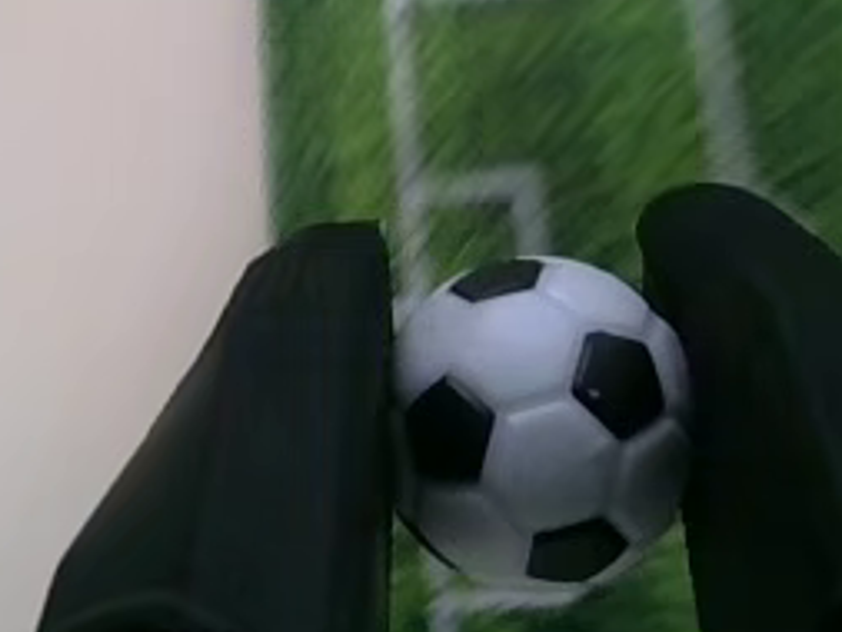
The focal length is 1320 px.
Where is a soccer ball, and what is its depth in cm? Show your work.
Pixel: (540, 417)
Edge pixels: (544, 257), (544, 600)
Size in the image = 600 − 257 = 343 px
Real size ≈ 2.2 cm
Depth = focal length × real size / size in the image = 1320 × 2.2 / 343 = 8.5 cm
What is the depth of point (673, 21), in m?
0.125
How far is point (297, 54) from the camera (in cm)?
12.8
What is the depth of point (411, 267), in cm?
11.9
